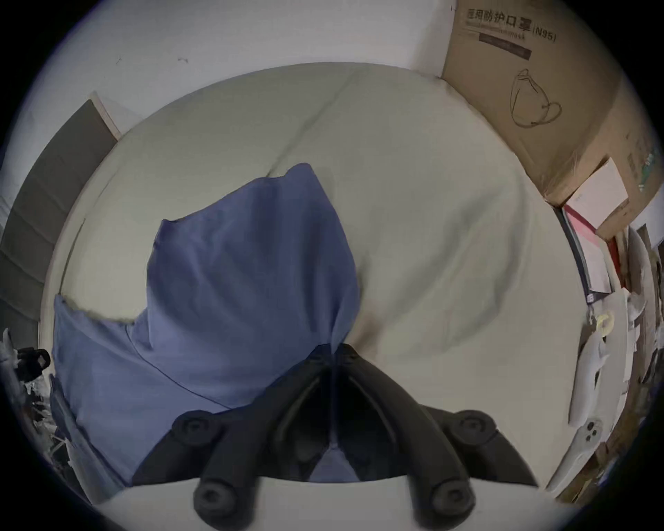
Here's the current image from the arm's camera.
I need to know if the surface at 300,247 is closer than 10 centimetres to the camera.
No.
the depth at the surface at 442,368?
10.4 centimetres.
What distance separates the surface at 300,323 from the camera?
12.7 centimetres.
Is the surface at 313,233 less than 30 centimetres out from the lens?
Yes.
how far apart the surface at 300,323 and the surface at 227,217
11.0 centimetres.
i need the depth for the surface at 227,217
15.4 centimetres.
